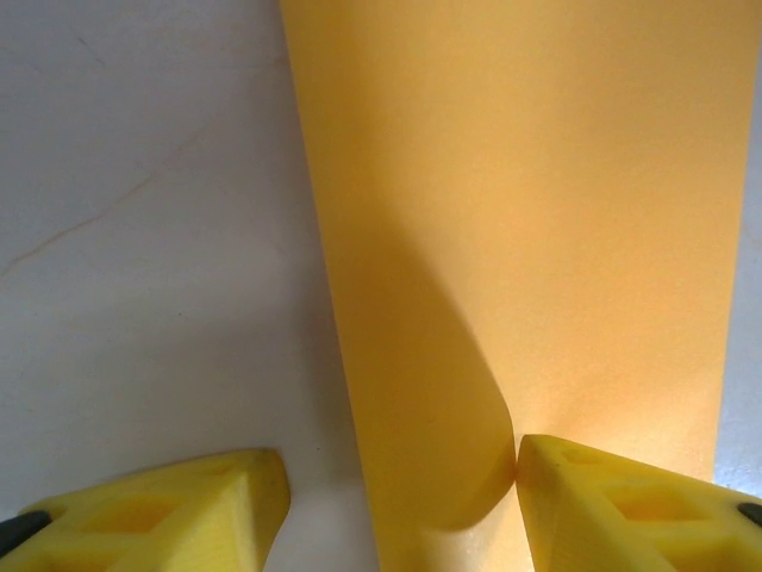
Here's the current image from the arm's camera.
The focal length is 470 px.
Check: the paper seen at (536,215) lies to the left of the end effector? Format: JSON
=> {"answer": false}
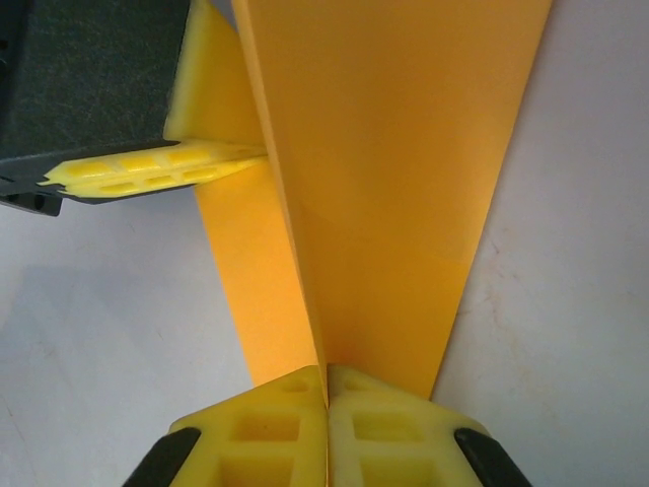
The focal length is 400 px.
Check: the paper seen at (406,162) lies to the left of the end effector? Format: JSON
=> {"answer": false}
